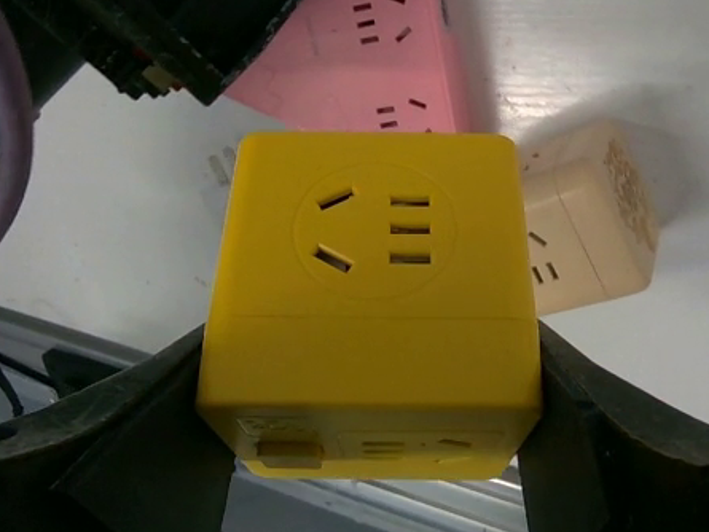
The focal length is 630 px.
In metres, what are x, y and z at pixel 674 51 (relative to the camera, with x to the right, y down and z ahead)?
(0.122, -0.082, 0.227)

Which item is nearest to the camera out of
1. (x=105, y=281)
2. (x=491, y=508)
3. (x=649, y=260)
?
(x=649, y=260)

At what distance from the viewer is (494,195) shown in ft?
0.396

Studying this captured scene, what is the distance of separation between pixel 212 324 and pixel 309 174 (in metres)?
0.035

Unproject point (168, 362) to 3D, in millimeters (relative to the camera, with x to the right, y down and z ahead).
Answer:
(-31, 16, 109)

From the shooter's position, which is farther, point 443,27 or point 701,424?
point 443,27

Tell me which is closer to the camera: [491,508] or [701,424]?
[701,424]

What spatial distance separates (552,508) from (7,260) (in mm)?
548

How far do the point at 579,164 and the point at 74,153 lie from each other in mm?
344

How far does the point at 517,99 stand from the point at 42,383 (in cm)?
52.6

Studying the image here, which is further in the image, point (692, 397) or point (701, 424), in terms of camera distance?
point (692, 397)

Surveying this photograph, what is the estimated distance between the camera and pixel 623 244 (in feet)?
0.713

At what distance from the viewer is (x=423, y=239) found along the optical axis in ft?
0.380

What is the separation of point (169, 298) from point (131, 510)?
38.6 centimetres

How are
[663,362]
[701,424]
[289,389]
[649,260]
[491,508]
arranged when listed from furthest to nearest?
[491,508] → [663,362] → [649,260] → [289,389] → [701,424]

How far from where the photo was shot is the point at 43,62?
20.0cm

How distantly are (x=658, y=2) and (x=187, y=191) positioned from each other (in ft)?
0.926

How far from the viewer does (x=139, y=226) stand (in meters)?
0.436

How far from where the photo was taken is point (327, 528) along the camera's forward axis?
50.8cm

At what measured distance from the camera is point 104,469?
0.263 ft

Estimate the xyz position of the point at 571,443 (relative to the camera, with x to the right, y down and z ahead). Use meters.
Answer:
(0.031, 0.025, 0.088)

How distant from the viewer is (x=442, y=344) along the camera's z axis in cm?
10.6

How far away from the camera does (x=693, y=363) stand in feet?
0.942
